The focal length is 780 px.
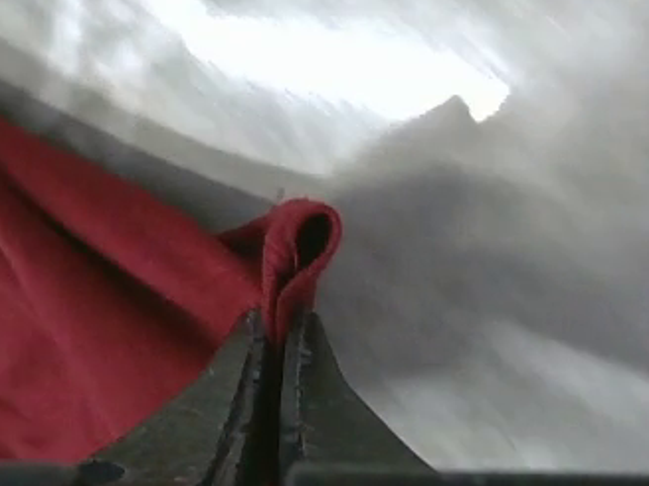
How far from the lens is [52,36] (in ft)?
0.597

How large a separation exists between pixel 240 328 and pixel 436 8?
6.4 cm

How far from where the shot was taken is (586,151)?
12.9 centimetres

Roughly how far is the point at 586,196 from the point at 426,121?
3.1 centimetres

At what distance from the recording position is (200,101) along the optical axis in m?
0.167

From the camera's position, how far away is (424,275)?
158 millimetres

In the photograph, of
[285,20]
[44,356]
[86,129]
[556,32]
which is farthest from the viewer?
[44,356]

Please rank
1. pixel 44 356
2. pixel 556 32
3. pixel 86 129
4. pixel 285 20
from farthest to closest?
pixel 44 356
pixel 86 129
pixel 285 20
pixel 556 32

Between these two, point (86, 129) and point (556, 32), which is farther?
point (86, 129)

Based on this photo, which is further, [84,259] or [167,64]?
[84,259]

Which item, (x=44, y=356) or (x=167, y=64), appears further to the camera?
(x=44, y=356)

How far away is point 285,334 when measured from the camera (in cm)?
13.0

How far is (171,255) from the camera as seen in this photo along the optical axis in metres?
0.185

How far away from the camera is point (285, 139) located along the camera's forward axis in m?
0.160

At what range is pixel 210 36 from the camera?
0.158m

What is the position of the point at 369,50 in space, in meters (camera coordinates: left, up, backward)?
(-0.008, 0.035, -0.141)

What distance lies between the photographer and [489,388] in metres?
0.162

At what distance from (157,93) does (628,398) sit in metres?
0.116

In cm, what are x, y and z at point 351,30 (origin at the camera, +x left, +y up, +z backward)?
(-0.5, 3.9, -14.1)

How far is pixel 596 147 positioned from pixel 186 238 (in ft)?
0.309

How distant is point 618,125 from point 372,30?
0.045 m

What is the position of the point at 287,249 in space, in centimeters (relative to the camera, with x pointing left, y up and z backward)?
(0.7, -0.1, -15.5)

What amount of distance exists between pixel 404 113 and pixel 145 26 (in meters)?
0.062
